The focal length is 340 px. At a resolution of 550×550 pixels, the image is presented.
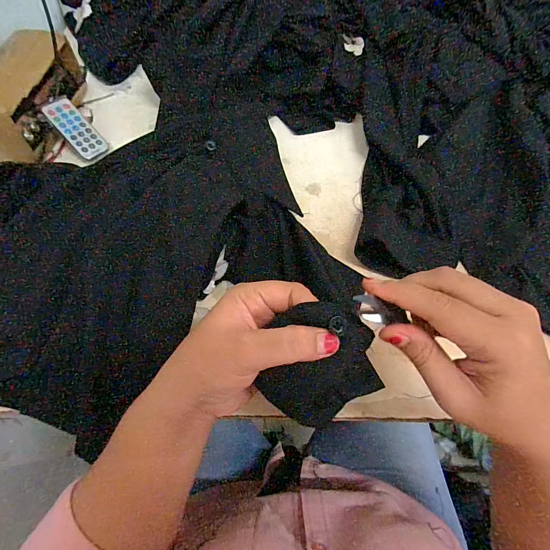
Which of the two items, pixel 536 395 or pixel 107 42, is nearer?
pixel 536 395

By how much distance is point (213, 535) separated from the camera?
0.26 m

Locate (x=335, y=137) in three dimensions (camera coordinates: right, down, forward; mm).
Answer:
(86, -198, 489)

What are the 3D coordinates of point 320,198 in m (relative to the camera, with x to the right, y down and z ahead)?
(0.058, -0.098, 0.437)

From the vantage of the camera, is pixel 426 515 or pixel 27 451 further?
pixel 27 451

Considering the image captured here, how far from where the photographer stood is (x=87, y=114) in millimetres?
497

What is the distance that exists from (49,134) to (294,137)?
335 mm

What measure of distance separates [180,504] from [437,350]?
206mm

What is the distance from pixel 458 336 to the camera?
0.18 m

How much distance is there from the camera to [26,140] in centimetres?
42.2

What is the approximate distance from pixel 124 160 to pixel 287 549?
0.41 m

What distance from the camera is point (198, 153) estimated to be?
1.395 ft

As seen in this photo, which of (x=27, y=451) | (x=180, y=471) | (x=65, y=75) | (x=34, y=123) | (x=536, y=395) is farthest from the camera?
(x=27, y=451)

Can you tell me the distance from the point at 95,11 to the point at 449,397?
2.510 ft

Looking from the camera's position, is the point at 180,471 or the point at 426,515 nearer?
the point at 180,471

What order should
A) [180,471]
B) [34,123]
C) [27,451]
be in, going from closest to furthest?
[180,471] → [34,123] → [27,451]

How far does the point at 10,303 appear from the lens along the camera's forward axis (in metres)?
0.31

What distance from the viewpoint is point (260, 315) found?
21.8cm

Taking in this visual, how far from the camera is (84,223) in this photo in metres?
0.36

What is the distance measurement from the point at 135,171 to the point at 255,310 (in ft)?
0.92

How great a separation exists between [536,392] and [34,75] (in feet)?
1.96

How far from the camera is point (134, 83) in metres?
0.54

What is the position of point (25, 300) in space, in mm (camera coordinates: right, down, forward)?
(-234, 24, 319)
